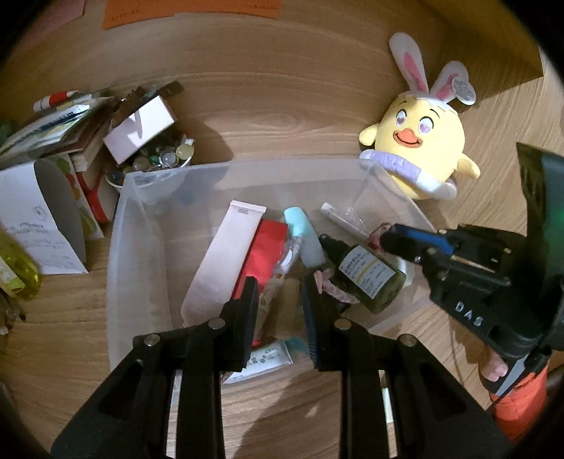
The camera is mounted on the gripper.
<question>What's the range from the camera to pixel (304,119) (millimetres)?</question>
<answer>300 mm</answer>
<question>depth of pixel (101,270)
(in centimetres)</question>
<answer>16.0 cm</answer>
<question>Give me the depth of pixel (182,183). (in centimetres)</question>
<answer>16.7 cm</answer>
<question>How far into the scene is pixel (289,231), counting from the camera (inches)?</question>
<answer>8.7 in</answer>
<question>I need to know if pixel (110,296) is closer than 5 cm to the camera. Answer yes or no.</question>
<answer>No</answer>
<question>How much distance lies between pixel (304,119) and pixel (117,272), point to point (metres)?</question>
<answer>0.308 m</answer>
